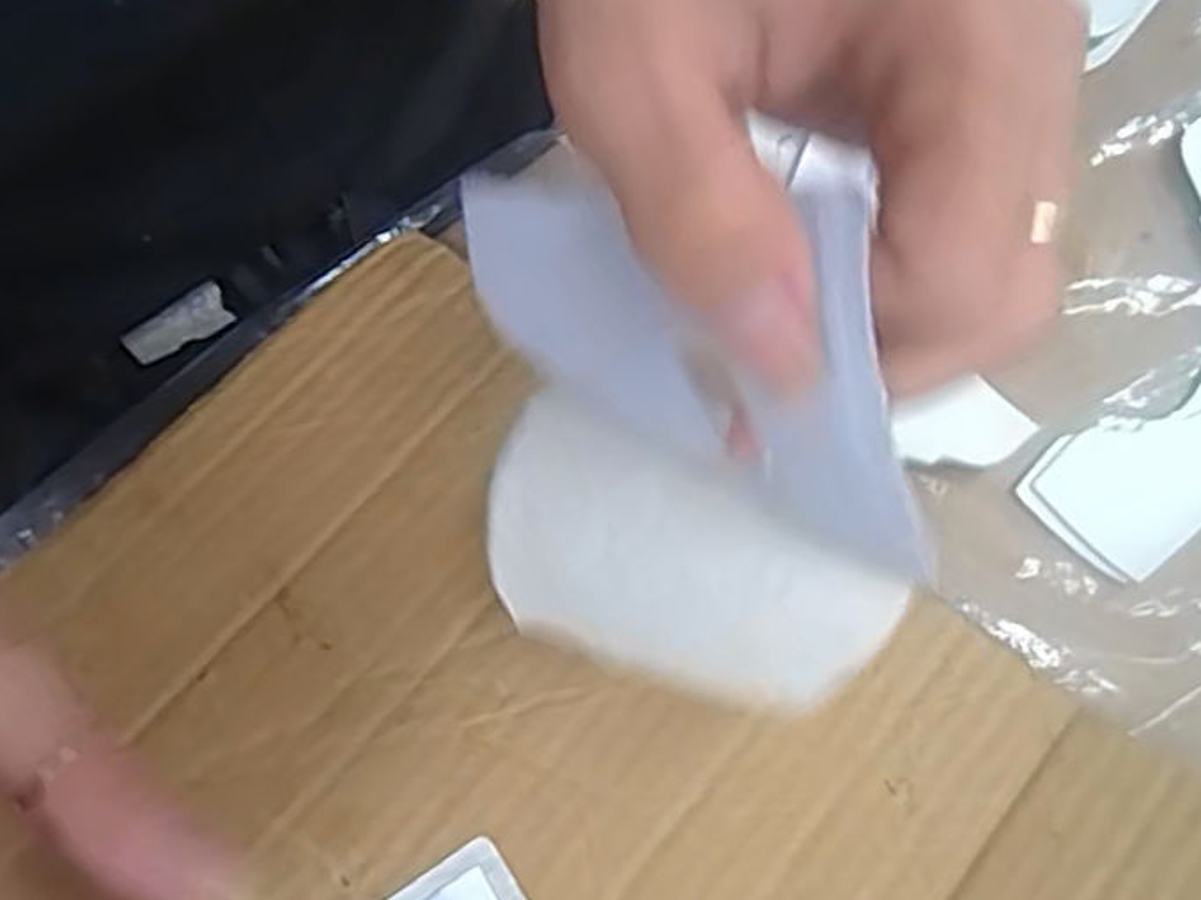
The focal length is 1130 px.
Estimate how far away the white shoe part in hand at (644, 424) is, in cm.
20.6
